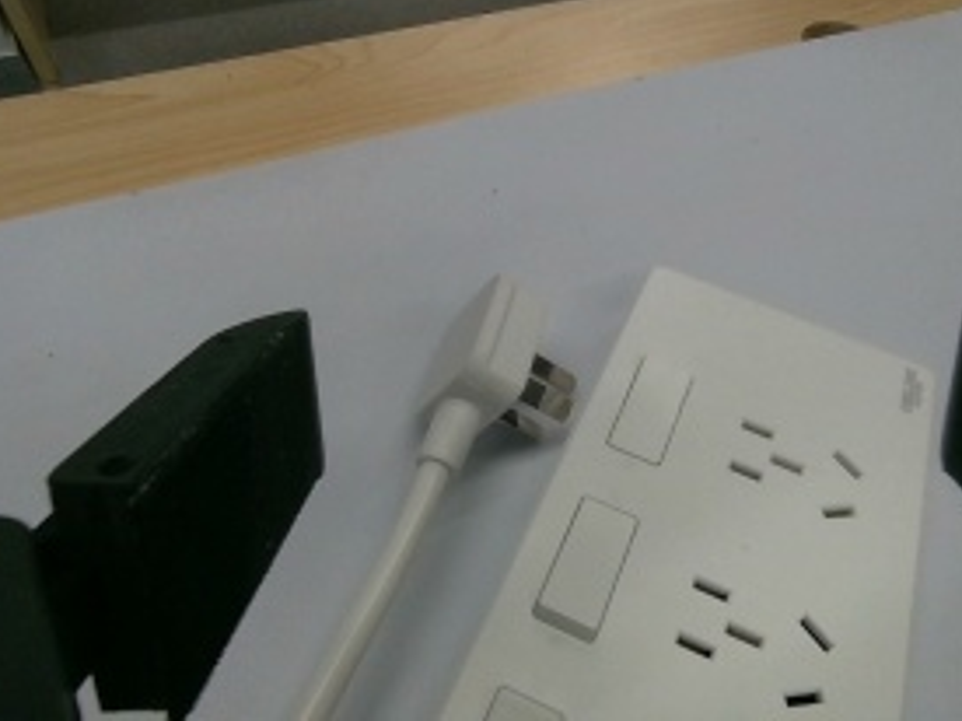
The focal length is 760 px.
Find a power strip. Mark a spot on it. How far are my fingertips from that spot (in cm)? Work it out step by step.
Where the fingertips would meet: at (614, 351), depth: about 11.4 cm
Power strip: at (704, 596), depth: about 16.3 cm
Ahead = object depth - fingertip depth = 16.3 - 11.4 = 4.9 cm
Right of the fingertips: about 2.4 cm
Down from the fingertips: about 5.6 cm
Total distance = sqrt(ahead^2 + right^2 + down^2) = sqrt(4.9^2 + 2.4^2 + 5.6^2) = 7.8 cm
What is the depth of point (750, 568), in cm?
16.8
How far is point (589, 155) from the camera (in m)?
0.289
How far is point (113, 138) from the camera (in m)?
0.297
